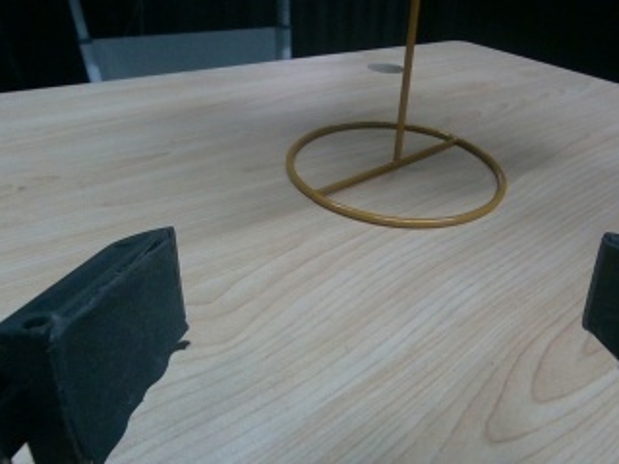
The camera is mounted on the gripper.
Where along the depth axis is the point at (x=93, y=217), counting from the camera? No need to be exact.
25cm
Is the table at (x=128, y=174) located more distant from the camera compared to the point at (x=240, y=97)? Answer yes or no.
no
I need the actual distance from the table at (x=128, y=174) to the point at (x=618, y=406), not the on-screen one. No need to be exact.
30cm
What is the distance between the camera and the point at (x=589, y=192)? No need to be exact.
29cm
